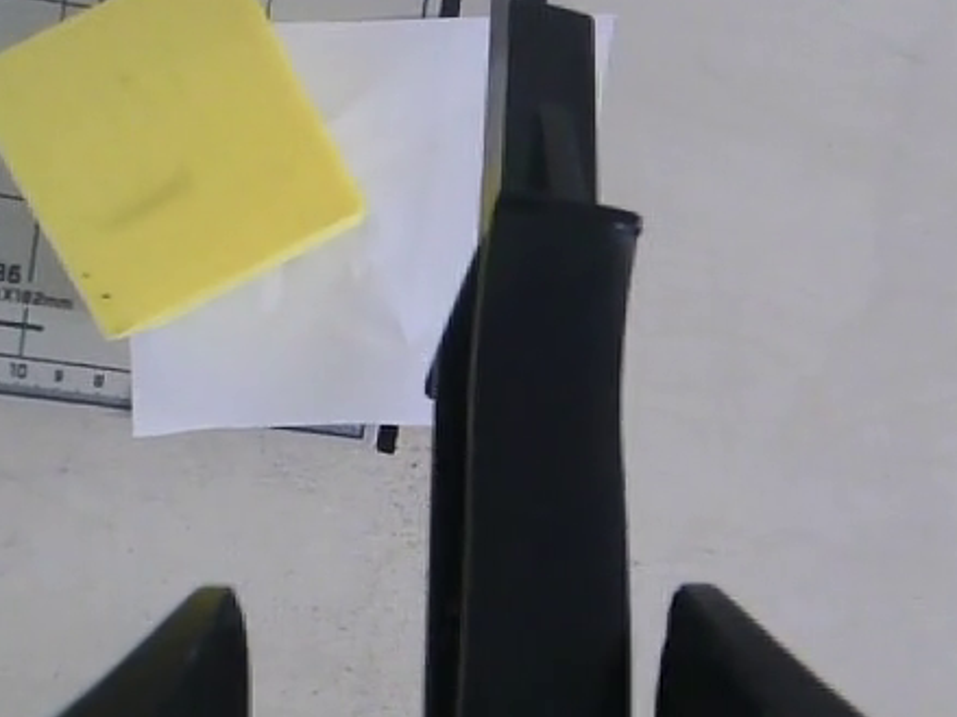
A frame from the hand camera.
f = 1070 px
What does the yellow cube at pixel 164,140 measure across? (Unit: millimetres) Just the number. 60
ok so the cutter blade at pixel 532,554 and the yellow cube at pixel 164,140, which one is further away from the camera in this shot yellow cube
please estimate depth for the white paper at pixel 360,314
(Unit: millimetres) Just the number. 283
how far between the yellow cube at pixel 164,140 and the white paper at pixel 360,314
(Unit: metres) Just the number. 0.078
